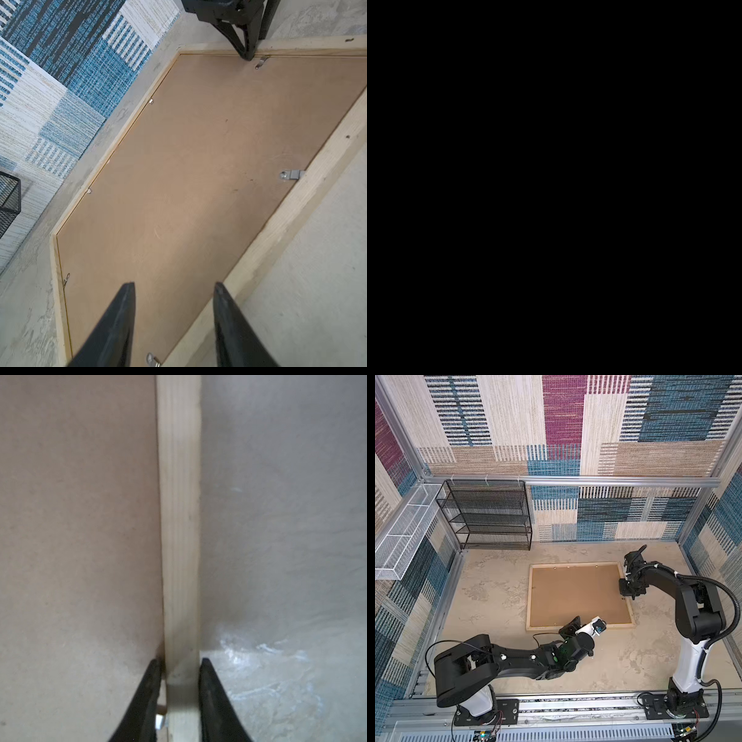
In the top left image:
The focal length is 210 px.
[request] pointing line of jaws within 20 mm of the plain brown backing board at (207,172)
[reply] no
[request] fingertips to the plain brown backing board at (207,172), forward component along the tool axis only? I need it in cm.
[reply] 15 cm
